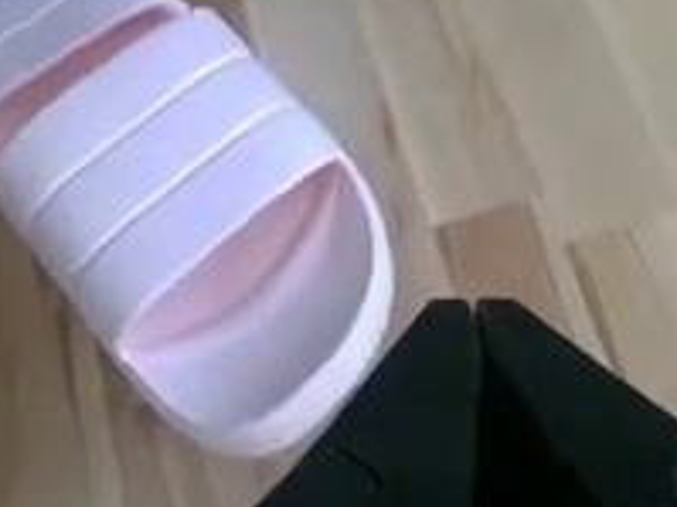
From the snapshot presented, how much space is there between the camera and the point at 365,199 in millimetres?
354

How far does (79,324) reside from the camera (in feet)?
1.407

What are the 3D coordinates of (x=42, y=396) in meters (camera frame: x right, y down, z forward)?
(-0.109, 0.052, 0.421)

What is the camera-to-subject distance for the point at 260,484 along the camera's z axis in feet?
1.305

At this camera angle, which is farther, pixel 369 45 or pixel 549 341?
pixel 369 45

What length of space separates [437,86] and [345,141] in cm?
4.4

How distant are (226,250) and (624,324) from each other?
14.9cm

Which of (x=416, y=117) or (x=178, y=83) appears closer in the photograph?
(x=178, y=83)

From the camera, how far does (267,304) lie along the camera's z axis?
0.358 metres

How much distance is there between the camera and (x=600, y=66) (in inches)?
17.28

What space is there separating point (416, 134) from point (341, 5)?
70 mm

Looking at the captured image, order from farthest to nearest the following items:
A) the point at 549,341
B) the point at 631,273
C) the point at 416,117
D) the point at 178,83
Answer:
the point at 416,117 > the point at 631,273 > the point at 178,83 > the point at 549,341

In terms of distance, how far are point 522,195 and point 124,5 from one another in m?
0.166

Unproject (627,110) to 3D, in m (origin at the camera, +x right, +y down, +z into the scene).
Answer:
(0.114, -0.057, 0.430)

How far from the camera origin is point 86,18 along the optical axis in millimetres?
406

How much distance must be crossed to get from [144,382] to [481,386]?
27.6 cm

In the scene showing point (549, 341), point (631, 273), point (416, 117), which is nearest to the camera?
point (549, 341)

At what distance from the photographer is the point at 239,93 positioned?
354mm

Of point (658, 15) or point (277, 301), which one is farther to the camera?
point (658, 15)

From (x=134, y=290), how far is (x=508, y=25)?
203 millimetres

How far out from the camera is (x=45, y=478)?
409 millimetres

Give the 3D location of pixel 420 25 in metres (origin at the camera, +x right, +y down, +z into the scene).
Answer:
(0.035, -0.096, 0.457)

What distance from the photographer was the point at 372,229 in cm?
34.5
